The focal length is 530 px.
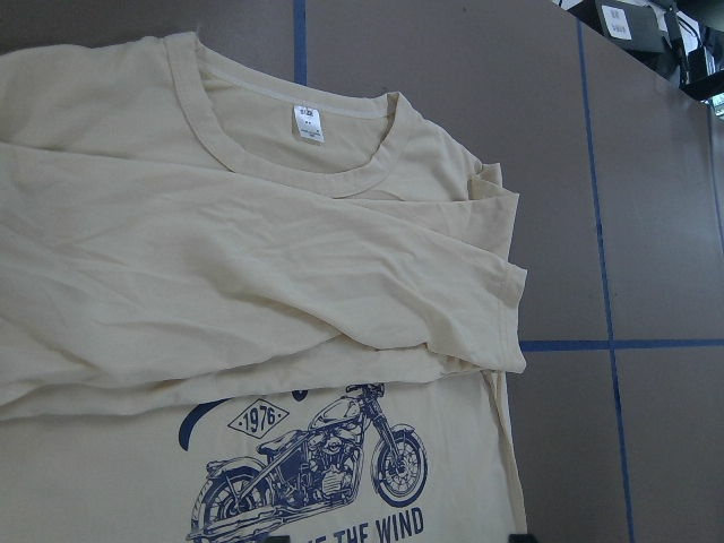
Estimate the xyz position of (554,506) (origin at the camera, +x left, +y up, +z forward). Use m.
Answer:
(-0.174, -0.210, 0.477)

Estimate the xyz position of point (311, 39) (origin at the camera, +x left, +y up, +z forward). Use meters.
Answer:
(0.037, 0.172, 0.383)

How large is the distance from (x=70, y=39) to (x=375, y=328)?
0.249m

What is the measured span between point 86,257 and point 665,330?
0.673m

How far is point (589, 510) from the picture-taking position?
0.510 metres

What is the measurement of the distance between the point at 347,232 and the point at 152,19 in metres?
0.177

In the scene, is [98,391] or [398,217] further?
[398,217]

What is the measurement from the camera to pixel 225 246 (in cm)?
31.4

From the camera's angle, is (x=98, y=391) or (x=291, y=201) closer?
(x=98, y=391)

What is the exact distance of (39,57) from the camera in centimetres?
26.5

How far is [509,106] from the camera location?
0.533 m

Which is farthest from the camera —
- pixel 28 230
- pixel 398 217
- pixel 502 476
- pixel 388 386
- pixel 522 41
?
pixel 522 41

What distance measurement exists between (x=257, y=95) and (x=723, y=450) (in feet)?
2.576

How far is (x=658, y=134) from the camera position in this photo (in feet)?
2.502

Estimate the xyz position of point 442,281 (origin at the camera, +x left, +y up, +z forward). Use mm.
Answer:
(-64, -5, 418)

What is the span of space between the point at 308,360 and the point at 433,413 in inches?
4.78

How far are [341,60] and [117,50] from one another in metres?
0.165

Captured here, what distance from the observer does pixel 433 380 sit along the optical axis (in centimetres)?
39.6

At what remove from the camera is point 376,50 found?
42.4 cm

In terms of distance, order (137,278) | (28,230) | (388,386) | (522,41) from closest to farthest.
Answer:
(28,230)
(137,278)
(388,386)
(522,41)

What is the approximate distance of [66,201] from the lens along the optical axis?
264 millimetres

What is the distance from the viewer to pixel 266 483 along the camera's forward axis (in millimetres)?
309

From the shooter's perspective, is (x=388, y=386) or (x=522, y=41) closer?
(x=388, y=386)
